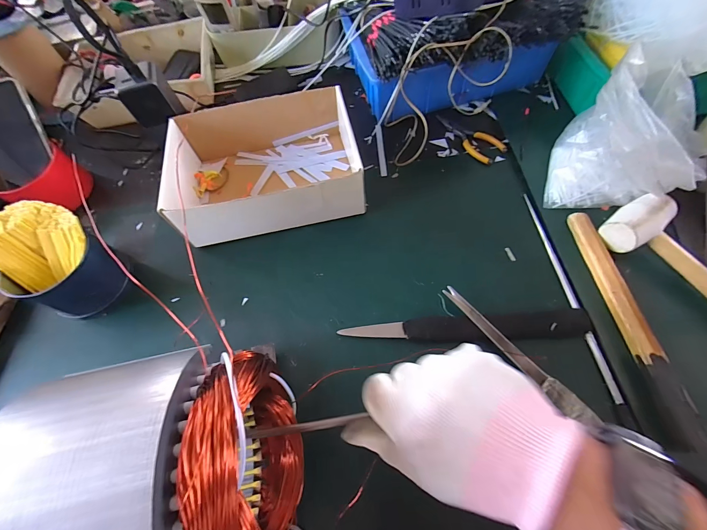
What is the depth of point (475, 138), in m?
0.47
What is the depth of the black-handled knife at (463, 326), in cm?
35.3
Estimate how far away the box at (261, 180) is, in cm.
43.5
